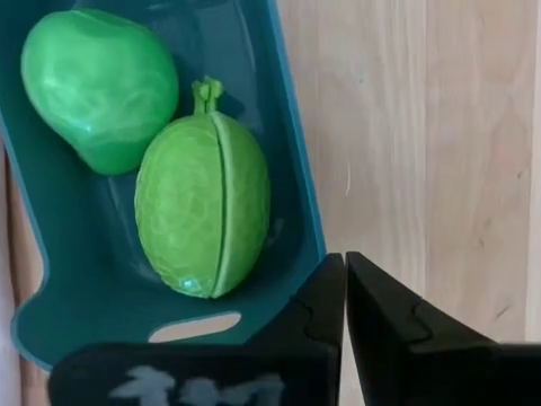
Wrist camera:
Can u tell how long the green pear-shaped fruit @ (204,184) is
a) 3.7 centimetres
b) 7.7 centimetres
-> b
